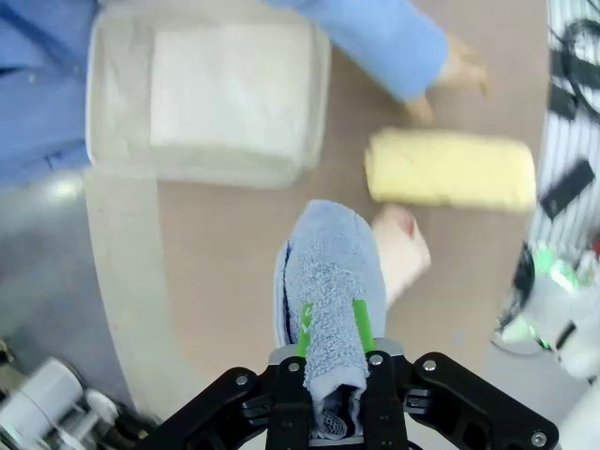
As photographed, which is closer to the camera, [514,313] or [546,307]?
[546,307]

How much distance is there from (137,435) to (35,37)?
2685mm

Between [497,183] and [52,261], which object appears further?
[52,261]

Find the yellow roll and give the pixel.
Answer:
(450, 172)

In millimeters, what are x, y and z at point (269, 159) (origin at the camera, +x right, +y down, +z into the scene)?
(-38, -91, 437)

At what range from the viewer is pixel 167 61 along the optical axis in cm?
45.0

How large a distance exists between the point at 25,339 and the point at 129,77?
314.8 centimetres

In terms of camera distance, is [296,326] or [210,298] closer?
[296,326]

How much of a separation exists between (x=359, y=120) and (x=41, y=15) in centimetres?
48.8

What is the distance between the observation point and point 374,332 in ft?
0.47

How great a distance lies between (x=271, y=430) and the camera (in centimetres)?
7.9

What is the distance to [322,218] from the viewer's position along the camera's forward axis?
0.20m

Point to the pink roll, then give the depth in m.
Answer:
[406,246], 0.414 m

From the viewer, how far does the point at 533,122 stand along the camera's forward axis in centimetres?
39.5

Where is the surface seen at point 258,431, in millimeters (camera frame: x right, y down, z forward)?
(-14, 72, 105)

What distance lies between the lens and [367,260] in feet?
0.57

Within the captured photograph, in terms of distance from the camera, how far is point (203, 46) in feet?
1.43

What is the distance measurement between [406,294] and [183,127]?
434 millimetres

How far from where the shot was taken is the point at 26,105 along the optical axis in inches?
13.51
